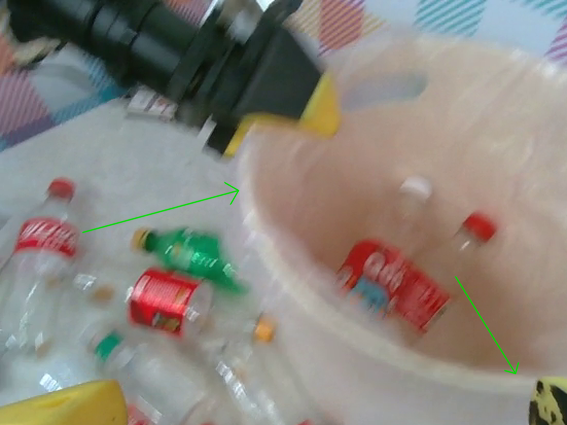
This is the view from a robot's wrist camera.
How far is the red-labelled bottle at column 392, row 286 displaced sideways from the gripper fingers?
Looks like 0.062 meters right.
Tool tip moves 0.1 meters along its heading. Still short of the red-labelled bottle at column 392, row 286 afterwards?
Yes.
